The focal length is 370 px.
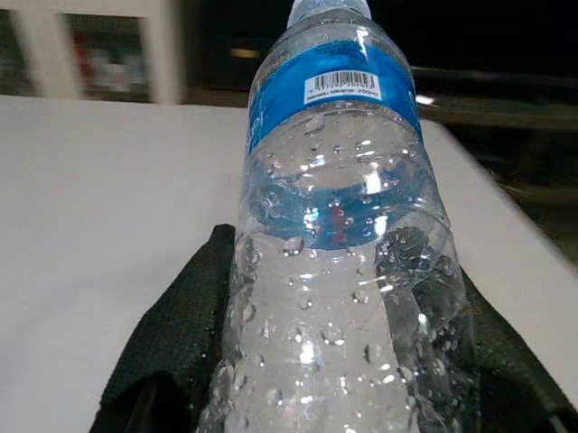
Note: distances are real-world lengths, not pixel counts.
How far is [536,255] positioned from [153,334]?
357mm

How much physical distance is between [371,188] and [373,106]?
2.2cm

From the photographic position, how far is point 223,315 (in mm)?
68

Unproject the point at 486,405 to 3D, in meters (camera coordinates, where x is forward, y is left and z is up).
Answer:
(0.064, -0.035, -0.033)

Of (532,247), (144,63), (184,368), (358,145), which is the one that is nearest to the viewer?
(184,368)

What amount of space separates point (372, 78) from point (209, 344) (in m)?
0.07

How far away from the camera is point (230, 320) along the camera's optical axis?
0.07 metres

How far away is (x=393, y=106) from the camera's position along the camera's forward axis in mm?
89

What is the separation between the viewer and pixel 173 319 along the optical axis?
0.06 meters

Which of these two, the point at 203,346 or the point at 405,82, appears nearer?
the point at 203,346

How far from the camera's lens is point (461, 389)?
6.2cm

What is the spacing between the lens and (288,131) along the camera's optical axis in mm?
88

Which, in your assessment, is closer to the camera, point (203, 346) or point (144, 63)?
point (203, 346)

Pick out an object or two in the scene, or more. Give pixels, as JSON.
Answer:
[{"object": "bottle", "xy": [335, 234]}]

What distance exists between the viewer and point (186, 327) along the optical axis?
0.06 meters

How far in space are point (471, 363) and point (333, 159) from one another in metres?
0.05

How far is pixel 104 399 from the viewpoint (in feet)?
0.18

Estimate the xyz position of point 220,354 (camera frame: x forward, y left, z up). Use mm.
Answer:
(64, 11, -24)
